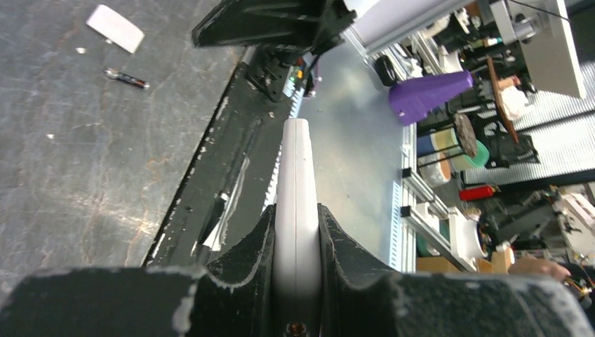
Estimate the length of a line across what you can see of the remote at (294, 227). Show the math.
Actual size ≈ 1.6 cm
Endpoints: (274, 227), (318, 227)
Size in the image = 318 - 274 = 44 px
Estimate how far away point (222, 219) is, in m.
0.376
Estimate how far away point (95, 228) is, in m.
0.279
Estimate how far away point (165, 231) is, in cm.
32.6
